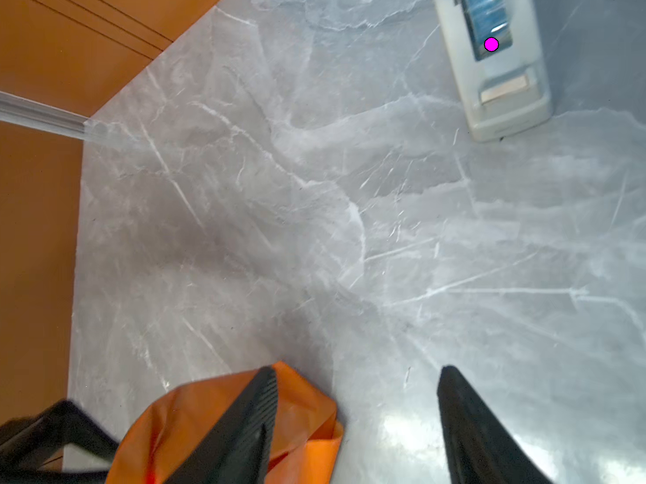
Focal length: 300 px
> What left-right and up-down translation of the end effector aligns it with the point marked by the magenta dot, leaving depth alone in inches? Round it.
3 inches right, 4 inches up
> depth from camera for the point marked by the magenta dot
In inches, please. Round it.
approx. 7 inches
